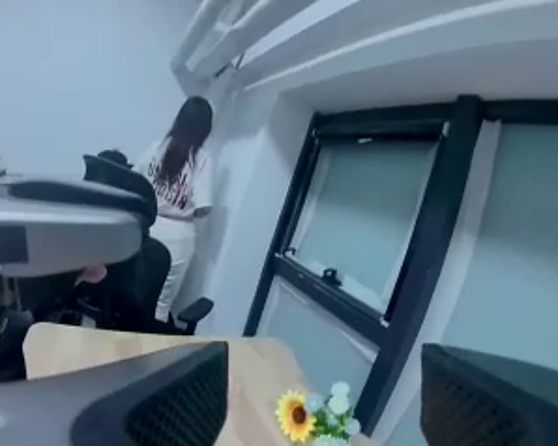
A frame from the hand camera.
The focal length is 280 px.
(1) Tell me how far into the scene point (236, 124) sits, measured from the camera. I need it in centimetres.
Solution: About 184.4 centimetres.
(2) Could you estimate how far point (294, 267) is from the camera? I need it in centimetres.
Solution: About 145.1 centimetres.
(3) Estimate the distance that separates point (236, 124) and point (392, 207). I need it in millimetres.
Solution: About 1225 millimetres.
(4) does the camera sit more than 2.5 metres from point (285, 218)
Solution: No.
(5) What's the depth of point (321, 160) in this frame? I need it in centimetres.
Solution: About 153.5 centimetres.
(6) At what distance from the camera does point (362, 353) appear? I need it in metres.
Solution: About 1.028 metres.
